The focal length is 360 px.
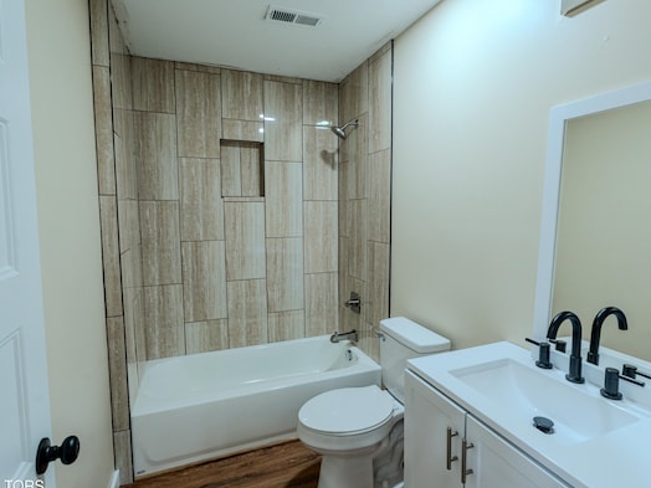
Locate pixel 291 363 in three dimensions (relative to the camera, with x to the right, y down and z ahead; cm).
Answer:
(-29, 103, 311)

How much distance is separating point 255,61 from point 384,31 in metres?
1.00

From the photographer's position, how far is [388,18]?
6.69 feet

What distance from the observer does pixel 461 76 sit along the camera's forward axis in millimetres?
1776

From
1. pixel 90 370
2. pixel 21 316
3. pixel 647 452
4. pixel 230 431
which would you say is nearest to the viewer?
pixel 21 316

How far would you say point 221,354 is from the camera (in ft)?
9.53

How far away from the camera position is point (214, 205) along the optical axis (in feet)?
9.31

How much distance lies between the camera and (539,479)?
0.90 metres

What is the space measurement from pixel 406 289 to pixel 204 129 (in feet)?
6.30

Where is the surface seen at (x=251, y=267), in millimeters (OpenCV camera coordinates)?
(-616, 197, 3000)

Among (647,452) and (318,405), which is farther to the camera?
(318,405)

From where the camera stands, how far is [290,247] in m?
3.10

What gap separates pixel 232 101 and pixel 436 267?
2014 mm

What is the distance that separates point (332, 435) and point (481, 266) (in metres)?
1.08

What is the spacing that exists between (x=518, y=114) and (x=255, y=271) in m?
2.20

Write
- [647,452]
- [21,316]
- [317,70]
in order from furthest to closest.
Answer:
1. [317,70]
2. [647,452]
3. [21,316]

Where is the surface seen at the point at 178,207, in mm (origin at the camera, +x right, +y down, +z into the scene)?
(-1114, -274, 2730)

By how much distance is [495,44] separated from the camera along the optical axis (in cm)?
158

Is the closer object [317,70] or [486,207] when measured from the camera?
[486,207]

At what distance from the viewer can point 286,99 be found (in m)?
2.97

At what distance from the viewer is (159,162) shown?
2.65 metres

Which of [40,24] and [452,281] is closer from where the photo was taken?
[40,24]

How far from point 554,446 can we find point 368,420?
105cm
